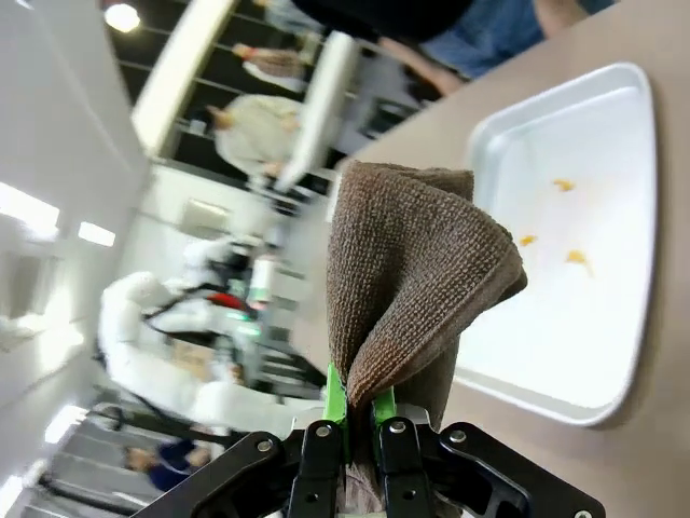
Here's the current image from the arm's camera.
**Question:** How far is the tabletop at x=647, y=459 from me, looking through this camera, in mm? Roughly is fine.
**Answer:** 216 mm

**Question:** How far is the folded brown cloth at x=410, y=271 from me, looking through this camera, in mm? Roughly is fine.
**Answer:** 118 mm

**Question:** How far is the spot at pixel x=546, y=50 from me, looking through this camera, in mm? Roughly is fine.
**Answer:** 447 mm

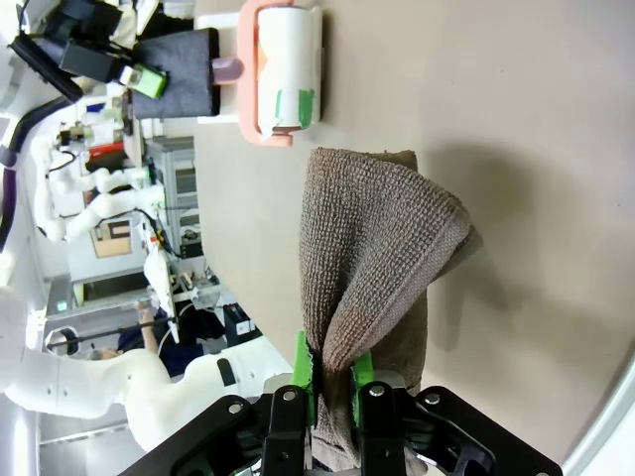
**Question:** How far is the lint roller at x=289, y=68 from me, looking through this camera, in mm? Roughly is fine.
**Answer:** 271 mm

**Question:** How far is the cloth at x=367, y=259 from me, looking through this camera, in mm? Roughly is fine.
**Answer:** 119 mm

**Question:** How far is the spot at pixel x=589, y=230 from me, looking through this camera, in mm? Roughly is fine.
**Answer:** 144 mm

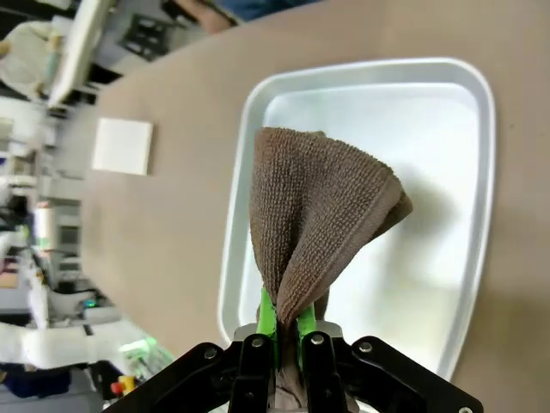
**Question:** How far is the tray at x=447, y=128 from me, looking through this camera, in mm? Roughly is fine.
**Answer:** 262 mm

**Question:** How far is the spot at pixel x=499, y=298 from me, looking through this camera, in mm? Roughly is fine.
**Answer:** 225 mm

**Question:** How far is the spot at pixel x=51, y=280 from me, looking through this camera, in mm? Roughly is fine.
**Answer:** 1792 mm

